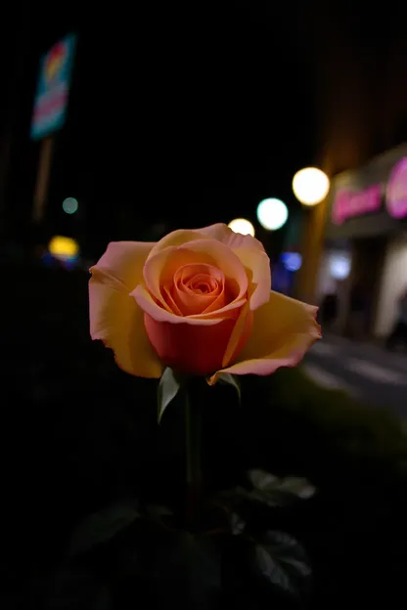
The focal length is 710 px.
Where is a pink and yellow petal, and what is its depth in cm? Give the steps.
Position in the image: (121, 308)
Opposite edges: (112, 242), (133, 374)
Span in pixels = √((133 − 112)² + (374 − 242)²) = 134 px
Actual span ≈ 5.8 cm
Depth = focal length × actual span / span in pixels = 710 × 5.8 / 134 = 30.7 cm
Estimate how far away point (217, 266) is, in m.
0.313
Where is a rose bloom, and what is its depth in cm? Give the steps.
Position in the image: (197, 306)
Opposite edges: (89, 288), (318, 327)
Span in pixels = √((318 − 89)² + (327 − 288)²) = 232 px
Actual span ≈ 10.0 cm
Depth = focal length × actual span / span in pixels = 710 × 10.0 / 232 = 30.6 cm
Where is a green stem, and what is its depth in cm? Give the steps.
Position in the image: (192, 458)
Opposite edges: (186, 389), (193, 527)
Span in pixels = √((193 − 186)² + (527 − 389)²) = 138 px
Actual span ≈ 6.2 cm
Depth = focal length × actual span / span in pixels = 710 × 6.2 / 138 = 31.9 cm
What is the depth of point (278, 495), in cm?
35.9
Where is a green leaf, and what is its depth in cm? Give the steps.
Position in the image: (101, 527)
Opposite edges: (68, 547), (133, 506)
Span in pixels = √((133 − 68)² + (547 − 506)²) = 77 px
Actual span ≈ 3.6 cm
Depth = focal length × actual span / span in pixels = 710 × 3.6 / 77 = 33.2 cm
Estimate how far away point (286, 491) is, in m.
0.362
